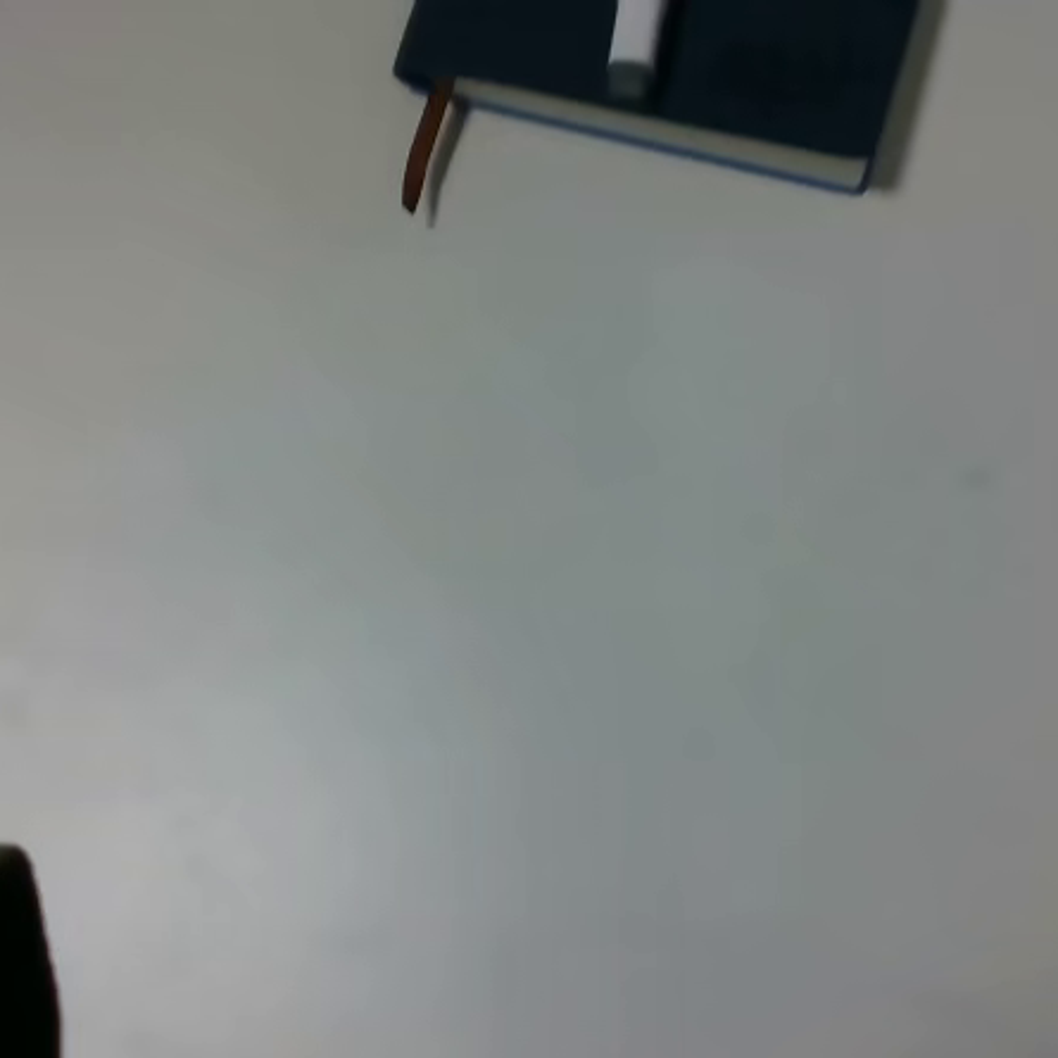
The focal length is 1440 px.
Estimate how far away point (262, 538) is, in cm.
44.6
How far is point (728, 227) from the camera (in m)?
0.454
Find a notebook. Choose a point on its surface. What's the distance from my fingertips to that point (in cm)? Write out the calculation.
Where the fingertips would meet: at (630, 930), depth ≈ 12.4 cm
Notebook: at (769, 72), depth ≈ 44.4 cm
Forward = object depth - fingertip depth = 44.4 - 12.4 = 32.0 cm
Right of the fingertips ≈ 5.1 cm
Down from the fingertips ≈ -18.5 cm
Distance = √(forward² + right² + down²) = √(32.0² + 5.1² + (-18.5)²) = 37.3 cm
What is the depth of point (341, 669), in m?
0.433
